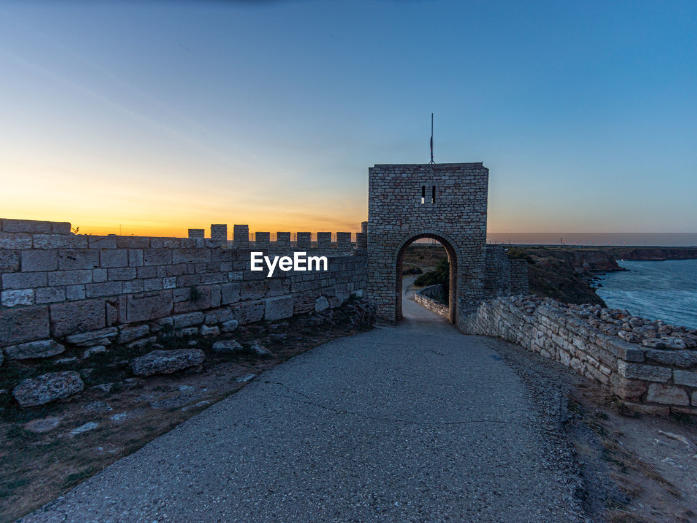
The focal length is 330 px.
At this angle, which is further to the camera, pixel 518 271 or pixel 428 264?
pixel 428 264

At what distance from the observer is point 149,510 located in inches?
94.7

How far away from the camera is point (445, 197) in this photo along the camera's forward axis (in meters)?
14.7

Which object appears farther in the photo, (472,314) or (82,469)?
(472,314)

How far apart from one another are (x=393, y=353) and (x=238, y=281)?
12.5 feet

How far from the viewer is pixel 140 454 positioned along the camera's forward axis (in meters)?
3.08

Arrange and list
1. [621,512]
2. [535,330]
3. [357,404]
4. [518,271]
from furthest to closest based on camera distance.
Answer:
[518,271] → [535,330] → [357,404] → [621,512]

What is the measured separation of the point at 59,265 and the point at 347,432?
15.8 ft

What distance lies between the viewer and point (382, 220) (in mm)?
15104

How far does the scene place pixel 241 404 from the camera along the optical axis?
4130mm

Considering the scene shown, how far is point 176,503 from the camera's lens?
8.13ft

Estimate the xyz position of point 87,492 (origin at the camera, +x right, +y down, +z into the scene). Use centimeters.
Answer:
(-205, 181, 258)

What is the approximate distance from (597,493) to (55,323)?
663 cm

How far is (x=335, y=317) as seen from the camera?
9.59 metres

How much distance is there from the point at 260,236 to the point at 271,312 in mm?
5638

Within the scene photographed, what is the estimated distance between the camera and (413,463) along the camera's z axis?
2.96 meters

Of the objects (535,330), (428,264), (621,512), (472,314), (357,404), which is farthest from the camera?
(428,264)

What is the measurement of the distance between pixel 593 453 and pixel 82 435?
17.0ft

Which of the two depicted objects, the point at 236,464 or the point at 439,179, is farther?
the point at 439,179

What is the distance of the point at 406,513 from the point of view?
2389mm

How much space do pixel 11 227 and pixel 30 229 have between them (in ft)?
0.66

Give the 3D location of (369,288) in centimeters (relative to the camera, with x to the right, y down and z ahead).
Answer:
(103, 128, 1553)

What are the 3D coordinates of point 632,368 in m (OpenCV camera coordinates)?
(3.71, 1.39, 4.27)
